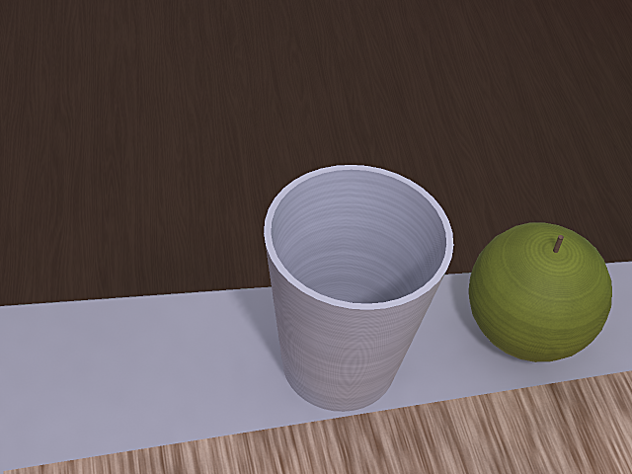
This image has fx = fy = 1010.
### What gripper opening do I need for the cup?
7.5 centimeters

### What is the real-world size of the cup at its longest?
11.5 centimeters

